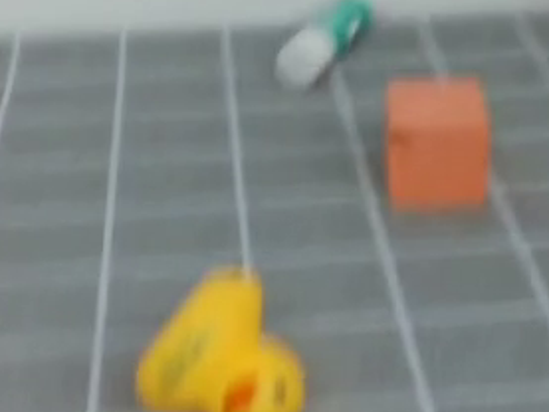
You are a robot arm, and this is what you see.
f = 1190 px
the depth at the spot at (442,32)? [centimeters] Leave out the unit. 59.2
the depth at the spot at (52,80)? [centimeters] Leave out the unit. 56.0
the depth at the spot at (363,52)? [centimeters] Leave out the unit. 57.5
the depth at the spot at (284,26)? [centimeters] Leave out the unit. 60.5
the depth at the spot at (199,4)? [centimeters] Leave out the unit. 60.2
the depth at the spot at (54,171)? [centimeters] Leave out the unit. 48.8
